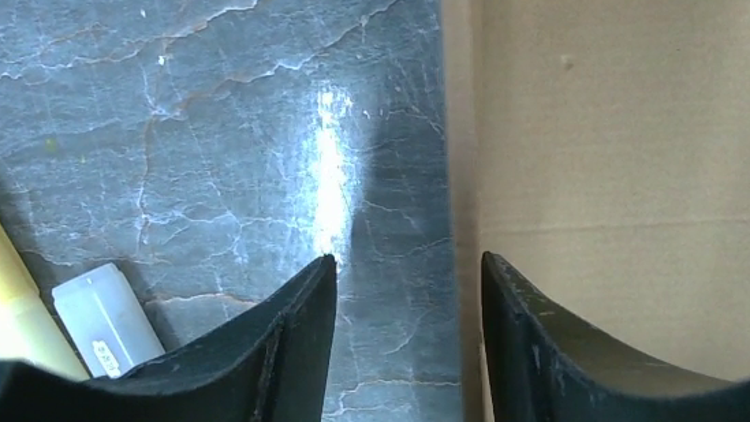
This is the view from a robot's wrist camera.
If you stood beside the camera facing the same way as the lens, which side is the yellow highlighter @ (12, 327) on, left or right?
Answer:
Left.
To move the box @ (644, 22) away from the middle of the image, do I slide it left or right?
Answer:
Right.
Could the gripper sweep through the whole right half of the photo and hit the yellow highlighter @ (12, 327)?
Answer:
No.
